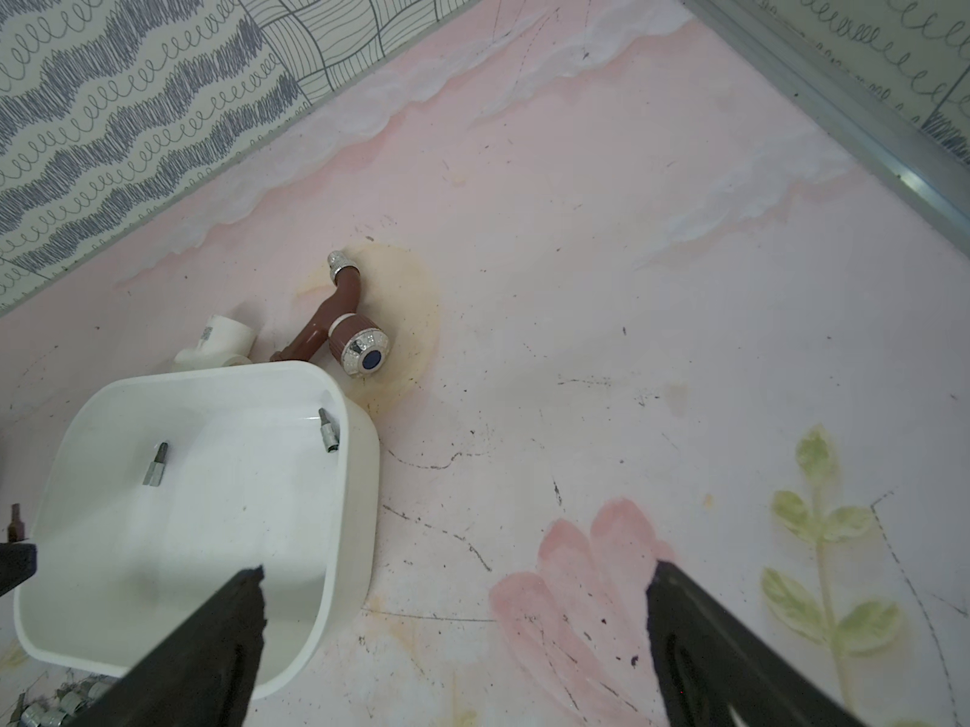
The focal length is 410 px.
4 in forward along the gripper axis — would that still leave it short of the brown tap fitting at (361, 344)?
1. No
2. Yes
2. Yes
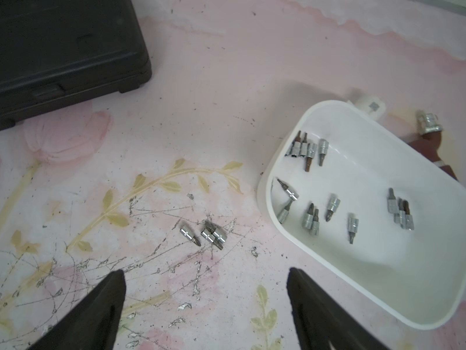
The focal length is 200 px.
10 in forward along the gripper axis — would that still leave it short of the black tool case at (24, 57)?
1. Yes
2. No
2. No
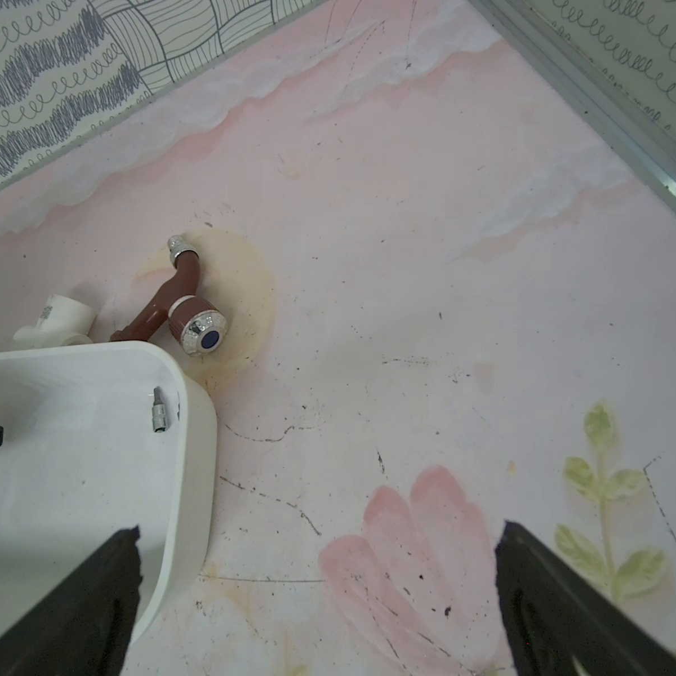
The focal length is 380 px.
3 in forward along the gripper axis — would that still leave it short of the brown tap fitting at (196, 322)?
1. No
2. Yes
2. Yes
